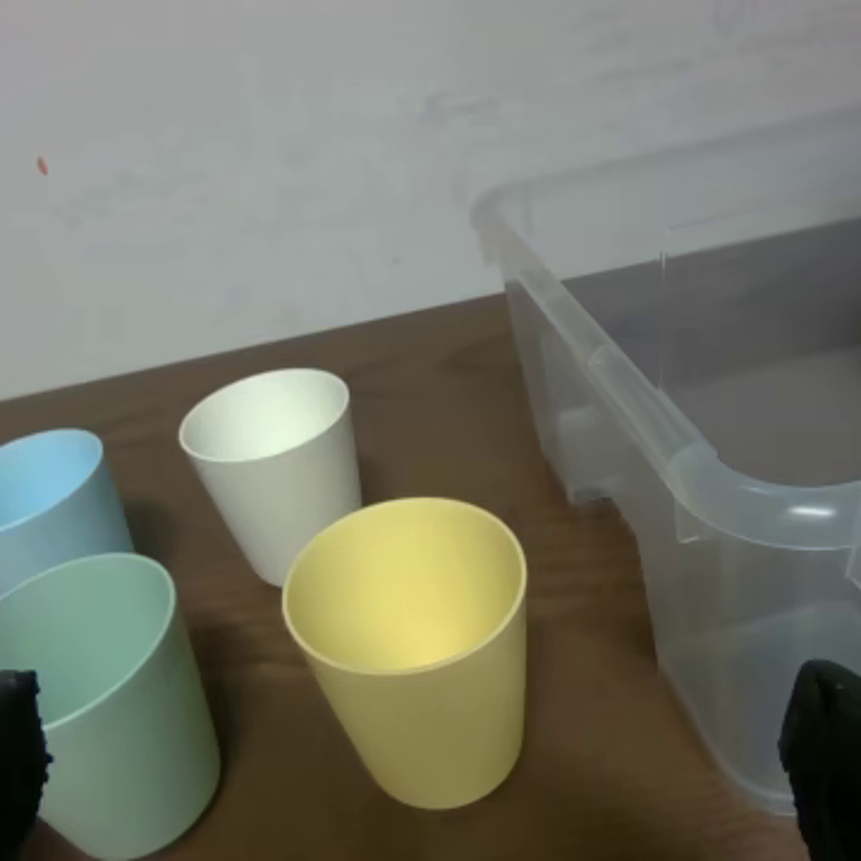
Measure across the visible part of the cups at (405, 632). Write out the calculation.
Physical size ≈ 10.1 cm
Edge pixels: (405, 498), (405, 804)
Size in pixels = 804 − 498 = 306 px
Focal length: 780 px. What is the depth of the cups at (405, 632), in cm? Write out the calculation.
Depth = focal length × physical size ÷ size in pixels = 780 × 10.1 ÷ 306 = 25.7 cm
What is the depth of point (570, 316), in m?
0.25
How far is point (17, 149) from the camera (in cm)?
52.6
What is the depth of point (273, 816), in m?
0.27
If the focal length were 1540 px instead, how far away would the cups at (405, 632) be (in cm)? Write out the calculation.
Depth = focal length × physical size ÷ size in pixels = 1540 × 10.1 ÷ 306 = 50.8 cm
